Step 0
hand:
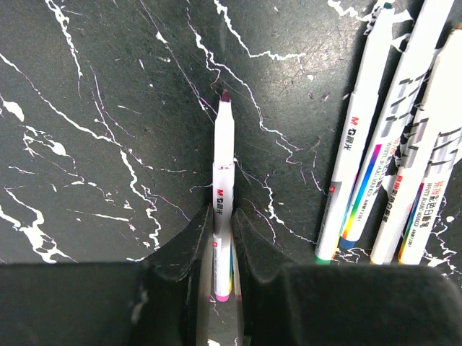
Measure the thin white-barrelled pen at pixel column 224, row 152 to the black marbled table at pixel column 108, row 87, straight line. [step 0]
2.1 in

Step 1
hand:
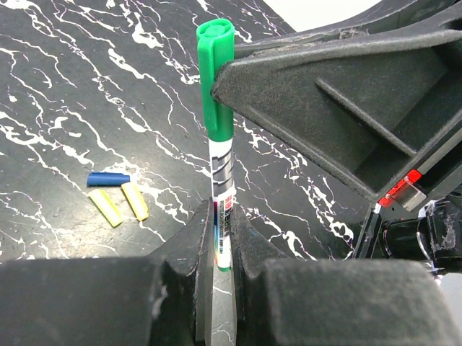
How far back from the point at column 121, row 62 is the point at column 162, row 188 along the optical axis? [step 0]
1.3 in

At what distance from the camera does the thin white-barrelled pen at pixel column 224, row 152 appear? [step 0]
5.0 in

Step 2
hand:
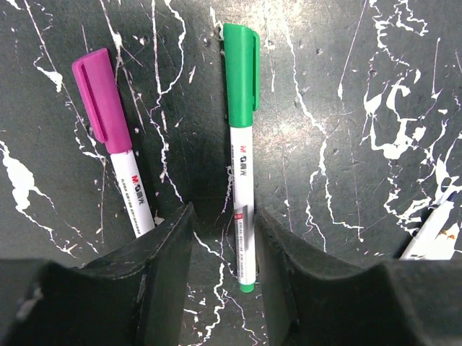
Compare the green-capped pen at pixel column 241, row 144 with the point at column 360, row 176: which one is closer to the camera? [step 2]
the green-capped pen at pixel column 241, row 144

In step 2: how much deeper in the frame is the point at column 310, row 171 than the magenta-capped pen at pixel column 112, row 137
1.2 in

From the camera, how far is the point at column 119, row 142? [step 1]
12.4 in

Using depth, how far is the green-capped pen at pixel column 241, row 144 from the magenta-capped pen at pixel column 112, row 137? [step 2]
2.2 in

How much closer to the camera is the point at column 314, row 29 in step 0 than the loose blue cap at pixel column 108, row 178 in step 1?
7.4 in

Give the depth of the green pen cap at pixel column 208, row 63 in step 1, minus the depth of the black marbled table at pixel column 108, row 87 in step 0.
-0.8 in

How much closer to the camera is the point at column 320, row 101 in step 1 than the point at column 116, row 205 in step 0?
1.7 in

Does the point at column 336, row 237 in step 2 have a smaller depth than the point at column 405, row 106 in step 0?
no

